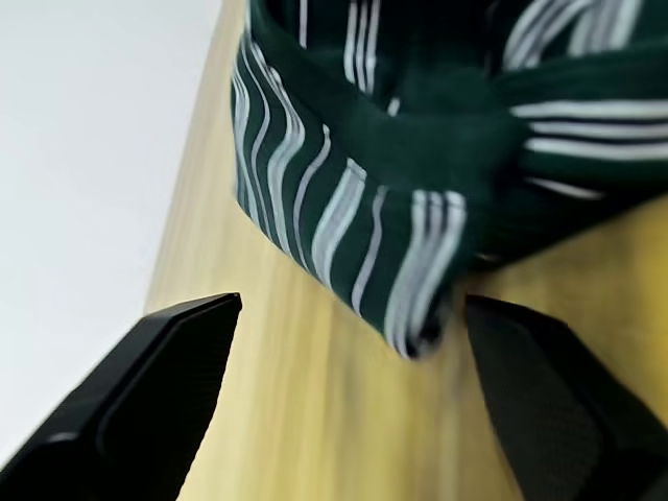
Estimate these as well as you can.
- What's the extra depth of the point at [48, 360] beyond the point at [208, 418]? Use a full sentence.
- Subtracting the depth of the point at [208, 418] from that of the point at [48, 360] gives 48.7 cm.
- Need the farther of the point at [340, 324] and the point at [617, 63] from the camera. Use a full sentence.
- Ranking the point at [340, 324] and the point at [617, 63] by depth, the farther comes out as the point at [340, 324].
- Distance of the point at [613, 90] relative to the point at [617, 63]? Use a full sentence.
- The point at [617, 63] and the point at [613, 90] are 0.7 cm apart.
